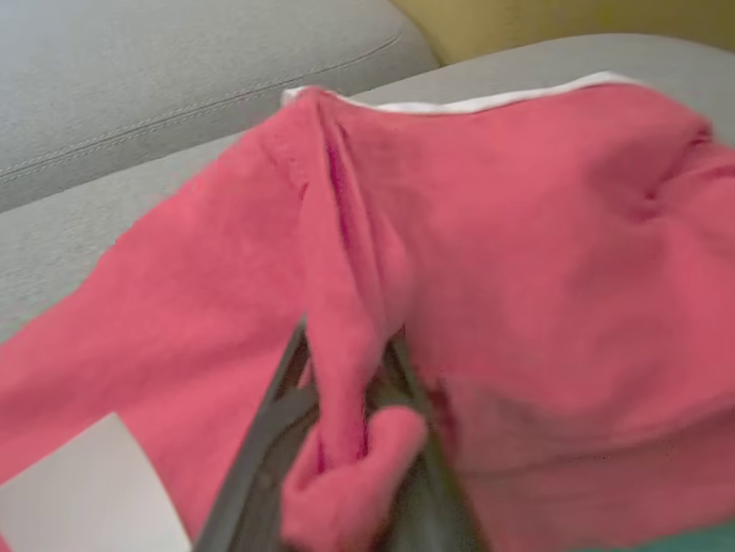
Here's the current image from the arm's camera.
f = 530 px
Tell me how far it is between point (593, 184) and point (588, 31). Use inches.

14.1 inches

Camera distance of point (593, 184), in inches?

5.9 inches

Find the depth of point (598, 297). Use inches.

5.0 inches

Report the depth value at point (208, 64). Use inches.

17.3 inches

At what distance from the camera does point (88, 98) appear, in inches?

16.9 inches

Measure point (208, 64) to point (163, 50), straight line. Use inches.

2.1 inches

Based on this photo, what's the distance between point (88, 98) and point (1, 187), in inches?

4.0 inches

